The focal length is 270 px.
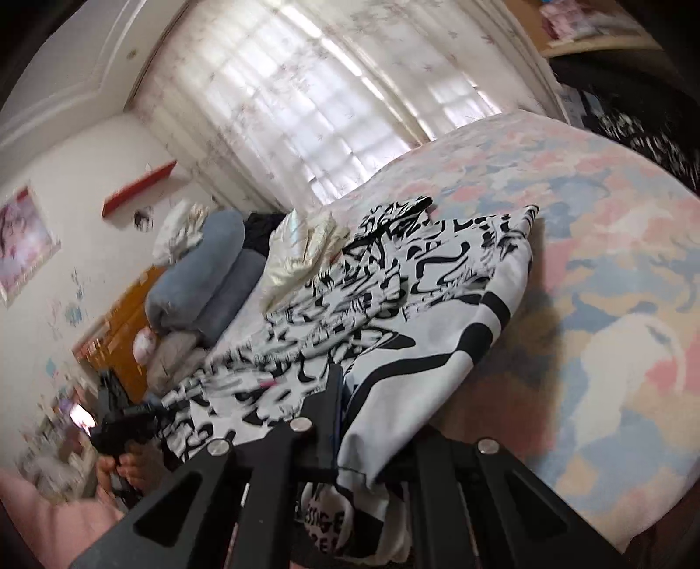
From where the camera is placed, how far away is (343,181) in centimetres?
160.7

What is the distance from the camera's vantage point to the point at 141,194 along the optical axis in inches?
54.50

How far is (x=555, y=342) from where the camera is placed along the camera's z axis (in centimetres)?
21.0

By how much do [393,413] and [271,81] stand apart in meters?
1.794

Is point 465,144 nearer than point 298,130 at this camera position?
Yes

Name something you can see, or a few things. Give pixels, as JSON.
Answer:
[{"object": "curtained window", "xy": [315, 100]}]

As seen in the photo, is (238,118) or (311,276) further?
(238,118)

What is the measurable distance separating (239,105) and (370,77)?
0.846m

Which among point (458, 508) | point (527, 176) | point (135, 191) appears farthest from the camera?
point (135, 191)

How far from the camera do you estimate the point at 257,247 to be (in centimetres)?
154.9

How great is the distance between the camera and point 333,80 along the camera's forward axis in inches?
43.91

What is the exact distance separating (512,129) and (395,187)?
0.511 metres

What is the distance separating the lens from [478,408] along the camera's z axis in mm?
225

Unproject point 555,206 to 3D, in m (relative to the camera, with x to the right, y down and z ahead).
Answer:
(0.353, -0.166, 0.342)

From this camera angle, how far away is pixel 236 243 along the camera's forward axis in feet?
4.023

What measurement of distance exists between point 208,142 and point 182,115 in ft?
1.162

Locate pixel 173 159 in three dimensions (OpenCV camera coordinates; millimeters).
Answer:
(-1423, -1144, 1584)

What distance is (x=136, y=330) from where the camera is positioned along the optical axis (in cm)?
110.0
